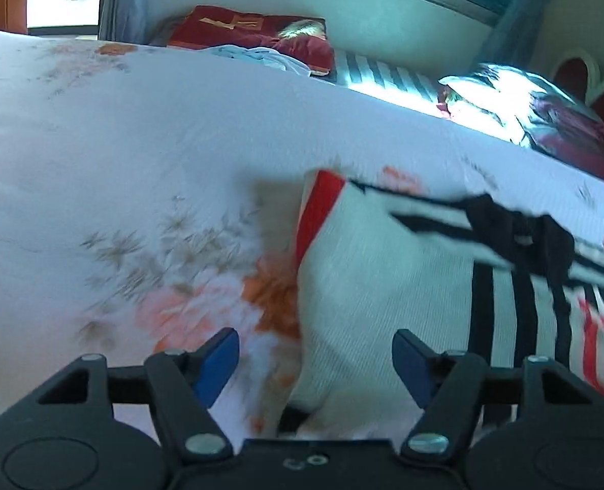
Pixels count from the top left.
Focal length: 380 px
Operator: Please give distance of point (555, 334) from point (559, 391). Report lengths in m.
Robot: About 0.205 meters.
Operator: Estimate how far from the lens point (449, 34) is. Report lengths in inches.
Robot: About 62.9 inches.
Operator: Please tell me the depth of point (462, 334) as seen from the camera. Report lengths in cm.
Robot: About 22.9 centimeters.
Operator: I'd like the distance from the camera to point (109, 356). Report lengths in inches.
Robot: About 7.2 inches.
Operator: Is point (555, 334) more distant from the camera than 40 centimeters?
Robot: No.
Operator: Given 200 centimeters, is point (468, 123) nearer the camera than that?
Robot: Yes.
